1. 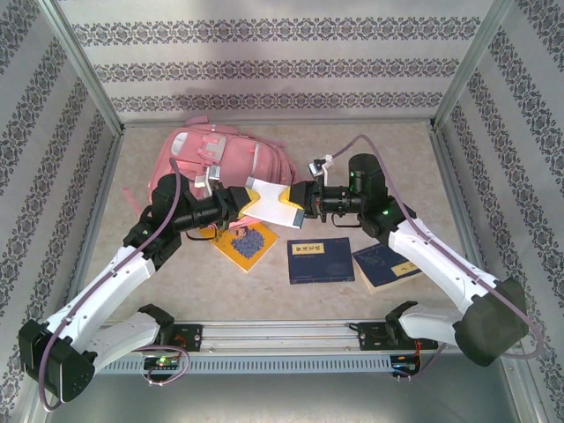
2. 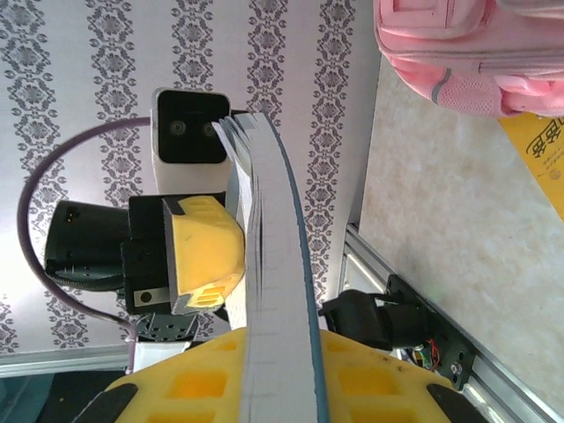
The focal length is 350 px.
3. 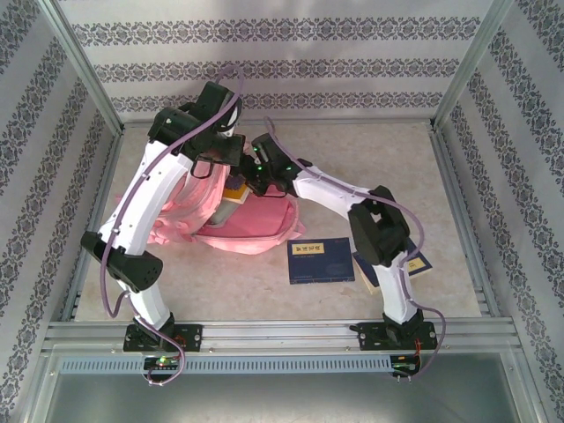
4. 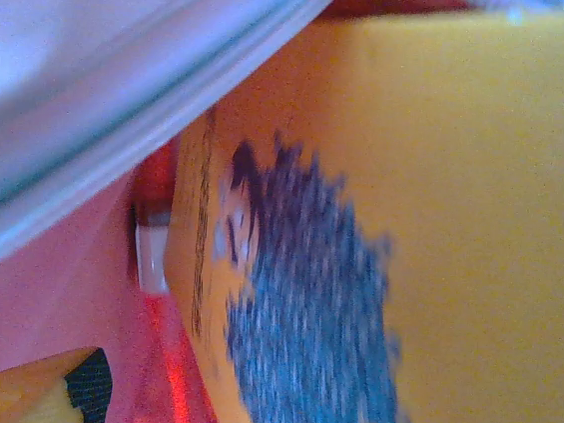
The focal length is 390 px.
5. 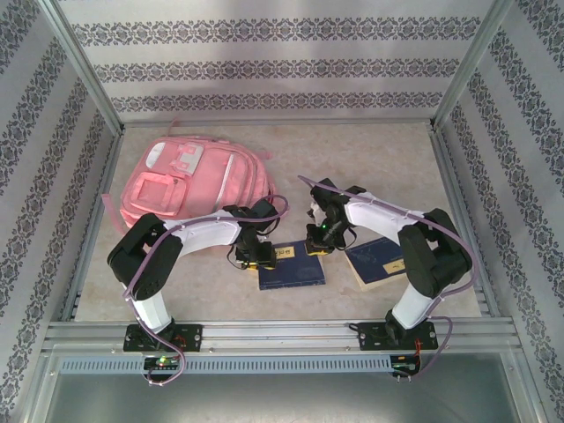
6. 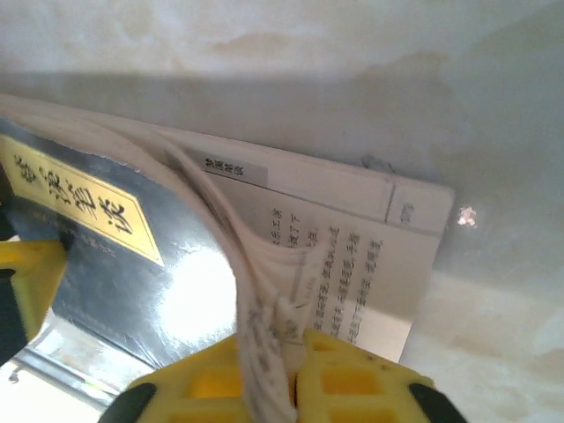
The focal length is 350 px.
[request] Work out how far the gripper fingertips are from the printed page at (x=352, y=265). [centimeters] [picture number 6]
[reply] around 3.2 centimetres
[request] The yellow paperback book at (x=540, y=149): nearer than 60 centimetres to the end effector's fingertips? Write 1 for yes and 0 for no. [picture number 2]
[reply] 1
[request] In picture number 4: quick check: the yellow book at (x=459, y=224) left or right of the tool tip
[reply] right
